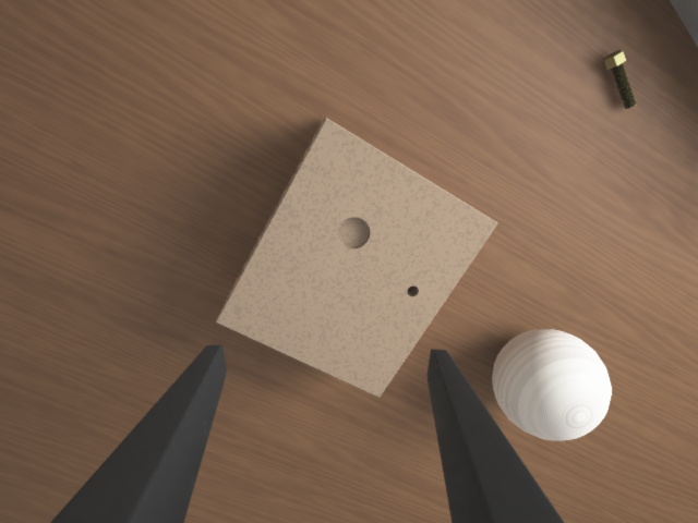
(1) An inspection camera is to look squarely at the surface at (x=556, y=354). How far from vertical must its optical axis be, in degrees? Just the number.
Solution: 64
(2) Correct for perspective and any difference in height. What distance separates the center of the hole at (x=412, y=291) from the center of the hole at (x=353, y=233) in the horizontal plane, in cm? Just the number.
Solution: 4
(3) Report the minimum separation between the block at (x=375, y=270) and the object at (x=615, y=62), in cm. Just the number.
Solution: 10
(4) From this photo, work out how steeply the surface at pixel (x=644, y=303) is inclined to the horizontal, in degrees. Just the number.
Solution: 0
